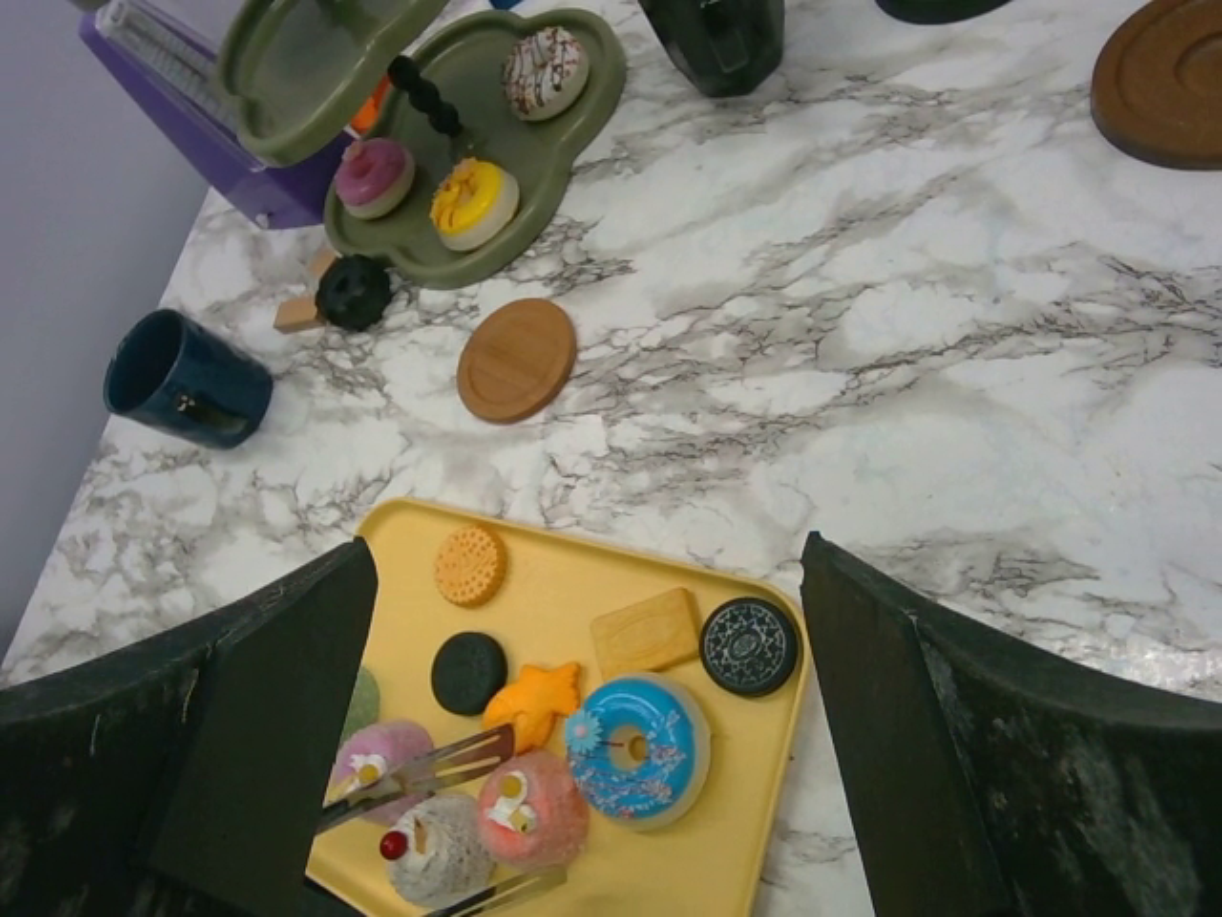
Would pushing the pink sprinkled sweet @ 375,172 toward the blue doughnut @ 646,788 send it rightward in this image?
yes

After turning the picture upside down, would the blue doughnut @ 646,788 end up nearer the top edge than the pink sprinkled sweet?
yes

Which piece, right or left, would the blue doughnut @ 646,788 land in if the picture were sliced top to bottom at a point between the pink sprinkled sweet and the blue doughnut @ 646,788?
right

